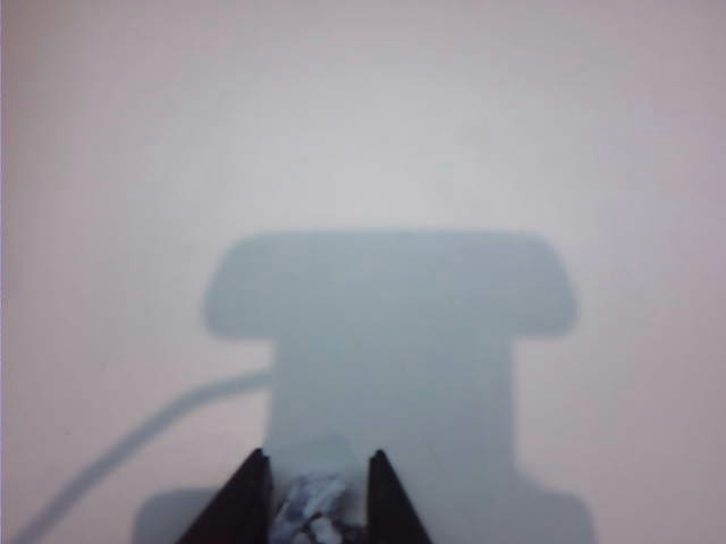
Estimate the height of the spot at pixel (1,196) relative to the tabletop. Its height is 0 centimeters.
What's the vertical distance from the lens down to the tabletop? The camera is at 12 centimeters.
